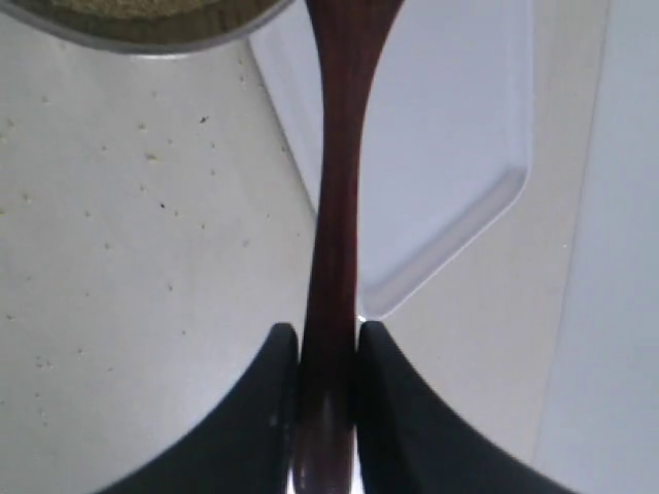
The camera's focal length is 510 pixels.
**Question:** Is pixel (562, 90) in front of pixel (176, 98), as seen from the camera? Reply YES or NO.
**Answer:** NO

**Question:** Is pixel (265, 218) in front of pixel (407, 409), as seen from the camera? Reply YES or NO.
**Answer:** NO

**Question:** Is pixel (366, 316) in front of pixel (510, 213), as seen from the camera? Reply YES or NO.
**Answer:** YES

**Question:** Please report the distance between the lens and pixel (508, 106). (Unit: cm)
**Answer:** 37.9 centimeters

